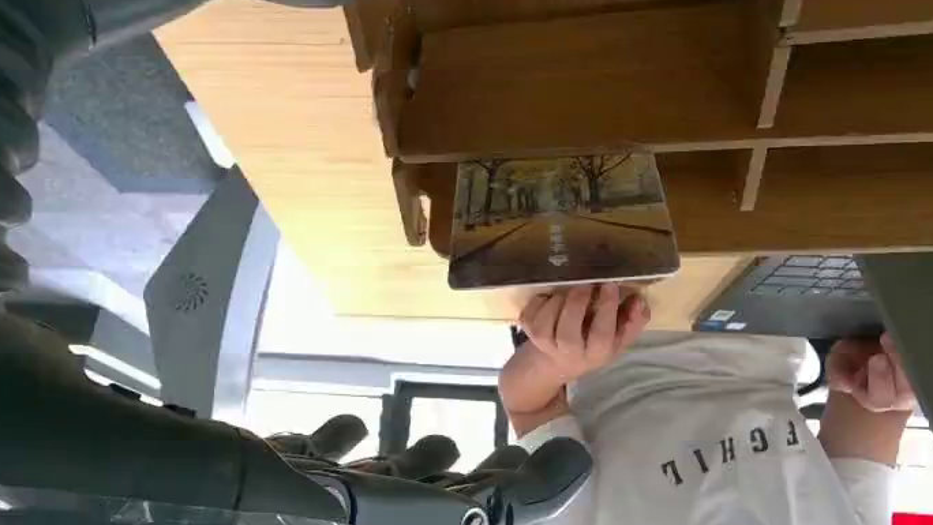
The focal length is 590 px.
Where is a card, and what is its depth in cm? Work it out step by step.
Location: (561, 220)
Opposite edges: (454, 226), (667, 213)
Size in pixels = √((667 − 454)² + (226 − 213)²) = 213 px
True size ≈ 5.4 cm
Depth = focal length × true size ÷ size in pixels = 590 × 5.4 ÷ 213 = 15.0 cm
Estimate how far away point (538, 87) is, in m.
0.17
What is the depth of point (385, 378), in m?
3.78
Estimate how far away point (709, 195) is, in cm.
18.1
